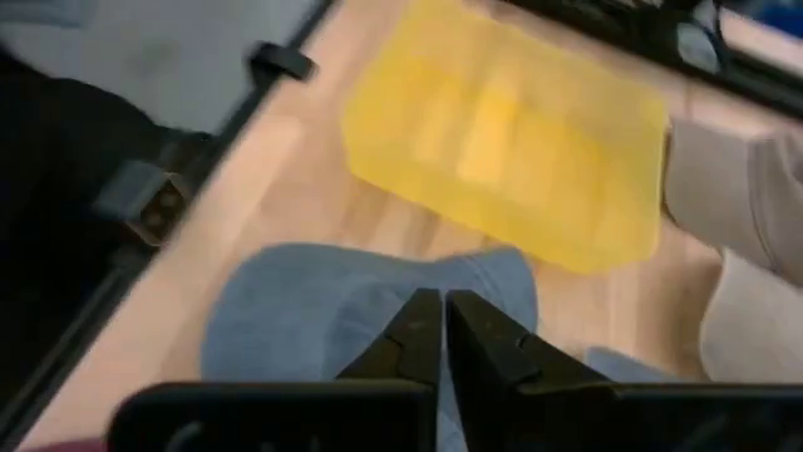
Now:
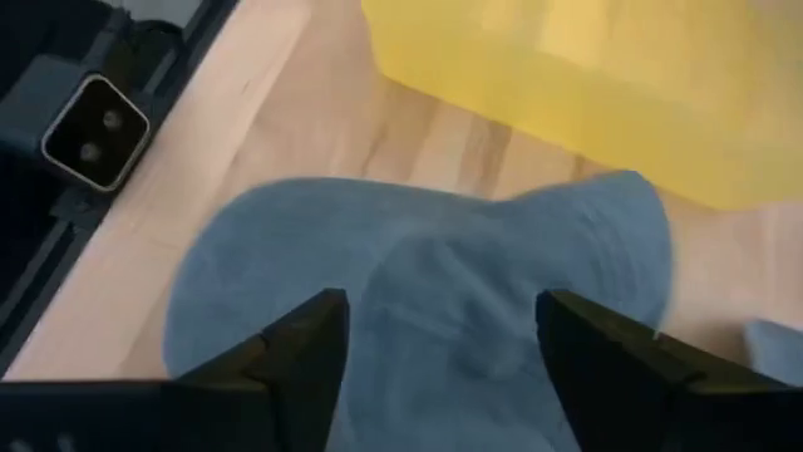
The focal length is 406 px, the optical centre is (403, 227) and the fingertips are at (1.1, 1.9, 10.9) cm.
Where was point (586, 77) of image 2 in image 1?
[486, 193]
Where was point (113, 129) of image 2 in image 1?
[166, 206]
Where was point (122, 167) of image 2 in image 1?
[167, 231]
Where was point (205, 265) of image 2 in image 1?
[233, 299]
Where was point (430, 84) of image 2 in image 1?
[386, 184]
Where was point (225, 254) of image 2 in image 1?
[246, 292]
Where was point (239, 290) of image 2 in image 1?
[255, 312]
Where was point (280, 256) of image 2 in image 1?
[283, 291]
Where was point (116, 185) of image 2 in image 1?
[161, 243]
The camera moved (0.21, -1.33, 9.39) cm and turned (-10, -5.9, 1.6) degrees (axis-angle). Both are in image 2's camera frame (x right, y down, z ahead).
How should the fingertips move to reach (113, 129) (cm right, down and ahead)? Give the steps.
Same point in image 1: (166, 206)
Lens distortion: small
Corrected for the turn = (166, 206) rotated by (10, 5.9, -1.6) degrees = (213, 143)
Disparity in x = 213 - 113 = 100 px
Pixels from centre = 213 - 403 = -190 px
Depth = (focal length * move right - pixels from centre * move ahead) / disparity = (406 * 0.21 - (-190) * 9.39) / 100 = (85.26 - (-1784.1)) / 100 = 1869.36 / 100 = 18.7 cm
Right of the camera = (x - centre x) * depth / focal length = (113 - 403) * 18.7 / 406 = -13.4 cm
Down from the camera = (y - centre y) * depth / focal length = (129 - 227) * 18.7 / 406 = -4.5 cm
Offset = (right, down, depth) - fingertips = (-13.4, -4.5, 18.7) - (1.1, 1.9, 10.9) = (-14.5, -6.4, 7.8) cm
Between the fingers? no
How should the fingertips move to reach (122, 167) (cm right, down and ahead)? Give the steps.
Same point in image 1: (167, 231)
Lens distortion: small
Corrected for the turn = (167, 231) rotated by (10, 5.9, -1.6) degrees = (217, 167)
Disparity in x = 217 - 122 = 95 px
Pixels from centre = 217 - 403 = -186 px
Depth = (focal length * move right - pixels from centre * move ahead) / disparity = (406 * 0.21 - (-186) * 9.39) / 95 = (85.26 - (-1746.54)) / 95 = 1831.8 / 95 = 19.3 cm
Right of the camera ~ -13.5 cm
Down from the camera ~ -2.9 cm
Offset = (right, down, depth) - fingertips = (-13.5, -2.9, 19.3) - (1.1, 1.9, 10.9) = (-14.6, -4.8, 8.4) cm
Between the fingers? no
